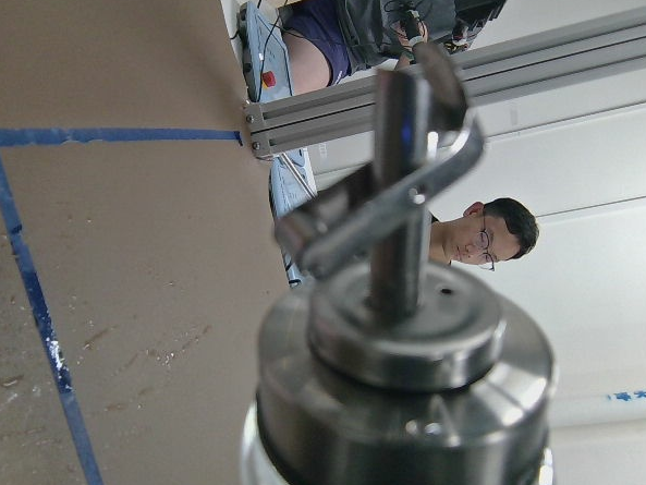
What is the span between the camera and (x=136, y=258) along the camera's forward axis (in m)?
0.362

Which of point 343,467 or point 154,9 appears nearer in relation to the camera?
point 343,467

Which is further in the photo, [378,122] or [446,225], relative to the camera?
[446,225]

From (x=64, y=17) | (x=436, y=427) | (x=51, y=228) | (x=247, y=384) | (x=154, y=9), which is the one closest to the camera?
(x=436, y=427)

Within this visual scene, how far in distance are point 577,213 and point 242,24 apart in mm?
1993

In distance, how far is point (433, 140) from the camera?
14.0cm

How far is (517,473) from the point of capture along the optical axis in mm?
143

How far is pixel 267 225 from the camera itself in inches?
24.99

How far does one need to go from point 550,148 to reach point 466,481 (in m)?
2.500

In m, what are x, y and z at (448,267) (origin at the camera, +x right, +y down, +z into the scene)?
(0.045, 0.009, 0.182)

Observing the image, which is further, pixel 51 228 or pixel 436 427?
pixel 51 228

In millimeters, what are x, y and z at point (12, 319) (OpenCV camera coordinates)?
(-155, 39, 254)

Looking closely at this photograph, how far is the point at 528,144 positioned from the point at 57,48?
7.771 ft

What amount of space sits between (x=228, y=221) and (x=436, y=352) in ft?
1.332

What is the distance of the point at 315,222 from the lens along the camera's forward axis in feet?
0.455

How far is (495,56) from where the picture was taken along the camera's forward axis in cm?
54.0

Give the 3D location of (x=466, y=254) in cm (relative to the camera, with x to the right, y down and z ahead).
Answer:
(43.0, 3.6, 150.3)

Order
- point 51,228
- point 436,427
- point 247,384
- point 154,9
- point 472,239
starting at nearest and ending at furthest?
point 436,427
point 51,228
point 154,9
point 247,384
point 472,239

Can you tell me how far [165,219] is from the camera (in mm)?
408

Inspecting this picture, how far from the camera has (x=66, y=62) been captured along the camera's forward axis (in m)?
0.327

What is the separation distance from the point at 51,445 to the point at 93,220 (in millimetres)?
134

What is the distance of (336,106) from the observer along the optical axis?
1.912ft
